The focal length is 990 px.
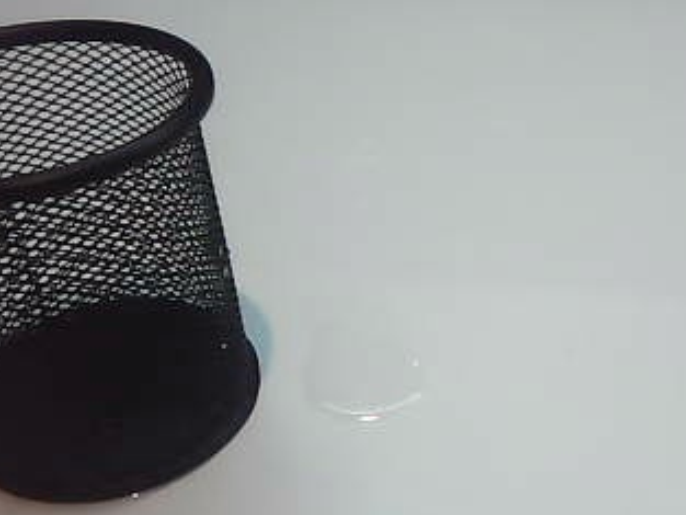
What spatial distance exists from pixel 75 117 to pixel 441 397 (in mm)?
126

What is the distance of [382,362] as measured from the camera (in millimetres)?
310

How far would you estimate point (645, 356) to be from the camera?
11.82 inches

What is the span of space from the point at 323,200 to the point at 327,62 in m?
0.13

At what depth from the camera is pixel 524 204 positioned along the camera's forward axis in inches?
14.85

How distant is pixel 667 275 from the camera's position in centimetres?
33.3

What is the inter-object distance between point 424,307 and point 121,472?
4.35 inches

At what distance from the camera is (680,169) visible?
15.36 inches

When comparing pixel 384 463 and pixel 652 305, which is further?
pixel 652 305

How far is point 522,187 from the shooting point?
0.39m

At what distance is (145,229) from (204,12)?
1.110 ft

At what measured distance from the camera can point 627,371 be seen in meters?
0.29

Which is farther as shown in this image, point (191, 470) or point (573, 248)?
point (573, 248)

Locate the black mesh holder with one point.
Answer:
[49, 270]

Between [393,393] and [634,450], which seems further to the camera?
[393,393]

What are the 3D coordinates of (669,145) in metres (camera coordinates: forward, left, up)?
(0.406, -0.136, 0.047)

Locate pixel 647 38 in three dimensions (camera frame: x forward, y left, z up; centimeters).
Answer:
(49.6, -15.4, 11.2)

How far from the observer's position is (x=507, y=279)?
34.0cm
